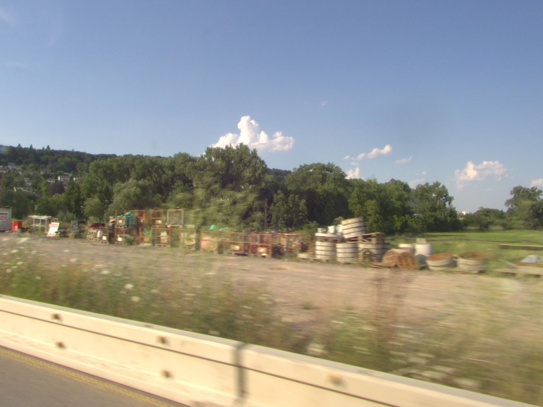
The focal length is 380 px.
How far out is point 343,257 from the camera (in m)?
14.0

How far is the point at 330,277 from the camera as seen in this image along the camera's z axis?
10253 mm

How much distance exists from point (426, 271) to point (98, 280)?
947cm

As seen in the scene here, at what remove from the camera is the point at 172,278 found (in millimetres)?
9810

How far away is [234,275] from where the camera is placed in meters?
10.5

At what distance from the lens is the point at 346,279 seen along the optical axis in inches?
396

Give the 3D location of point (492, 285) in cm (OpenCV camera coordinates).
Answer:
(521, 188, 956)

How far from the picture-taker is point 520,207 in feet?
11.8

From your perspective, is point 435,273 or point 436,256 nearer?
point 435,273

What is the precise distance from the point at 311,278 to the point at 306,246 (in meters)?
7.06

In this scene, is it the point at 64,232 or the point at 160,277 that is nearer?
the point at 160,277

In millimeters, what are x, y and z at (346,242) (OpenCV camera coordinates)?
(3032, 1532, 16041)

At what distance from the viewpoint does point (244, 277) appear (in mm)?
10117

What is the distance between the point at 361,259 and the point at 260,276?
4.56 m

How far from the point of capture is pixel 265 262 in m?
13.6

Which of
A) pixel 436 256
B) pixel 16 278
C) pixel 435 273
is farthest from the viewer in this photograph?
pixel 436 256

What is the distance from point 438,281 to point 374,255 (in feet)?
11.1

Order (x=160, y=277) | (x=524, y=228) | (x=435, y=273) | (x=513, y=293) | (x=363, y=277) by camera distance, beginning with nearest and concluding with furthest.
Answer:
(x=524, y=228), (x=513, y=293), (x=160, y=277), (x=363, y=277), (x=435, y=273)

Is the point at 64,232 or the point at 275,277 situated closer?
the point at 275,277

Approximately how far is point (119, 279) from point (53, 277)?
4880mm

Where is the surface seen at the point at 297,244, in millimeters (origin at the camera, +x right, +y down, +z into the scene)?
(1083, 1700, 16882)

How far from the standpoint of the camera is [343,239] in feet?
50.7

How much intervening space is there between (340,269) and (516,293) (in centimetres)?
466
